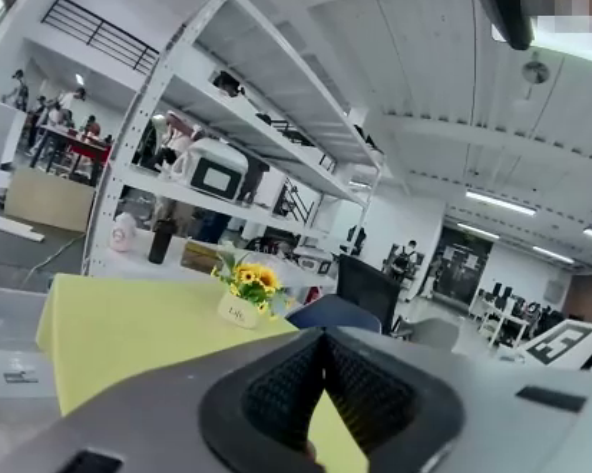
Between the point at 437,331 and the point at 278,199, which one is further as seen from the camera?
the point at 278,199

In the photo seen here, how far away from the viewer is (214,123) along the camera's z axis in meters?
1.268

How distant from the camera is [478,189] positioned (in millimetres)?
3237

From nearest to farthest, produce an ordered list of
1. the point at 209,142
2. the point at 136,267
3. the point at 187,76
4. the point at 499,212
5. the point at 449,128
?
the point at 187,76 < the point at 136,267 < the point at 209,142 < the point at 449,128 < the point at 499,212

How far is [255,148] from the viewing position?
1.527 metres

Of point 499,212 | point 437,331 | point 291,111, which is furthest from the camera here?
point 499,212

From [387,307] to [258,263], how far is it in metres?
1.009

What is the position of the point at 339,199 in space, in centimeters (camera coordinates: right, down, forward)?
(47.5, -40.6, 234.1)

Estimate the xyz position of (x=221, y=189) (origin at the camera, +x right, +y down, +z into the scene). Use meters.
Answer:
(-0.369, -0.226, 1.033)

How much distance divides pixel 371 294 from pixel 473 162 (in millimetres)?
3057

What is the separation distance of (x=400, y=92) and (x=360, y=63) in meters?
0.593

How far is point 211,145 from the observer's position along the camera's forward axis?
94.9 centimetres

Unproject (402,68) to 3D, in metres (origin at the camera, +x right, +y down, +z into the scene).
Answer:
(1.057, -1.726, 1.690)

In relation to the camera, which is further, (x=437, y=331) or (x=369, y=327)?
(x=437, y=331)

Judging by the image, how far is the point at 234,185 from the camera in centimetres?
106.0

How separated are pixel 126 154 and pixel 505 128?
322.4cm

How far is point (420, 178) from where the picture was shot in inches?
154.80

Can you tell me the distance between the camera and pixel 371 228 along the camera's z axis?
4745mm

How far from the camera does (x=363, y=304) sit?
127.9cm

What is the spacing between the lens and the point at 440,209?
407.7 centimetres

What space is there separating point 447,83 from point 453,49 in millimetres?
456

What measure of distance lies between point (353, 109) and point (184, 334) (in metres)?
2.791

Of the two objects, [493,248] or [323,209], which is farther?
[493,248]
